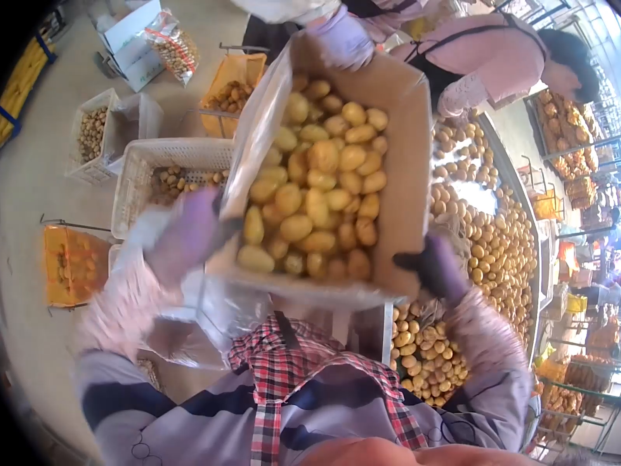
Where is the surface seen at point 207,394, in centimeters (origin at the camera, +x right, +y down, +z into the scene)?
(-12.6, 18.3, 21.1)

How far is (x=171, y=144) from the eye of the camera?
721 mm

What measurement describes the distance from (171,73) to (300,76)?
55.58 inches

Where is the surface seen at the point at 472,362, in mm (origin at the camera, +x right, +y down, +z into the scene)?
(247, 204, 267)

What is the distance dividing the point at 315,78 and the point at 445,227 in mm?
486

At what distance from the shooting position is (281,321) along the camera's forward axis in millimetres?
621

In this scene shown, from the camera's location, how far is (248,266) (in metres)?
0.387

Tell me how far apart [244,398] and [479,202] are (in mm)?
968

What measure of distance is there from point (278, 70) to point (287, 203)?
20.4 cm

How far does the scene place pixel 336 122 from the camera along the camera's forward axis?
0.431 m

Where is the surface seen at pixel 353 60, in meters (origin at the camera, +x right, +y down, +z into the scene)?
(0.058, -0.268, 0.293)

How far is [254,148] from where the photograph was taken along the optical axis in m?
0.268

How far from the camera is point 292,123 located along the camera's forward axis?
406 mm

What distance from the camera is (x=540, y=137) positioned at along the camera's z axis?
1.826 meters

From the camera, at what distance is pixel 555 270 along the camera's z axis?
1615mm

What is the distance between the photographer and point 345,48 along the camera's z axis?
277mm

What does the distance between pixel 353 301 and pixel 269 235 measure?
19.9 cm
